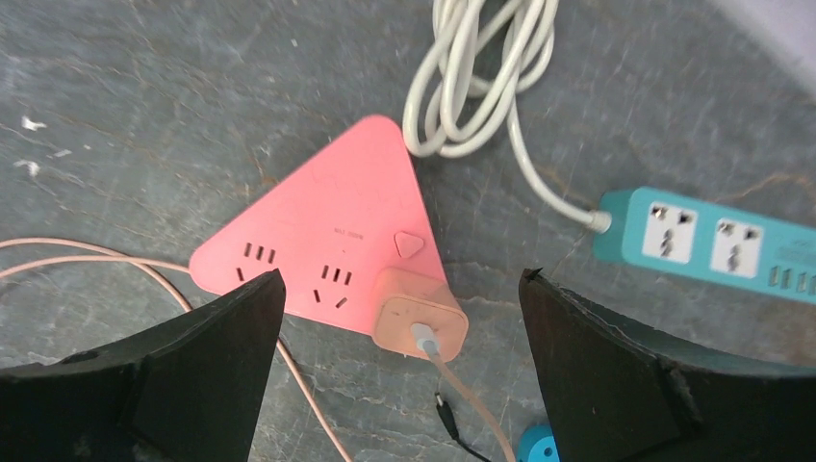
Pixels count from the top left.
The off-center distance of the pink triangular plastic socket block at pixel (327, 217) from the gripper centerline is 39 mm left.
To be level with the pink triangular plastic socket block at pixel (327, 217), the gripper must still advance 62 mm.
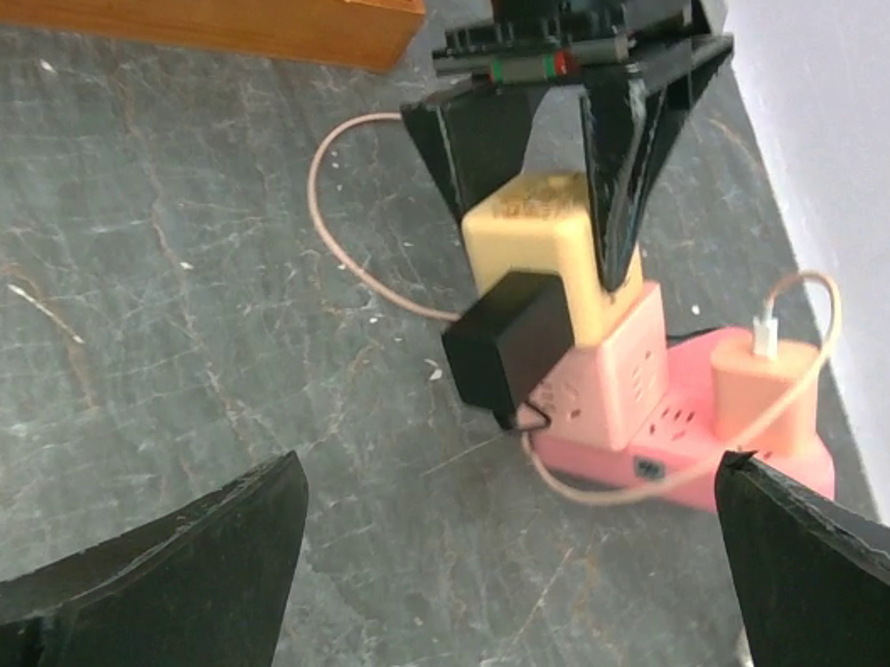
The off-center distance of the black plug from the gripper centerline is 2 mm left.
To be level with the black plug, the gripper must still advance 86 mm.
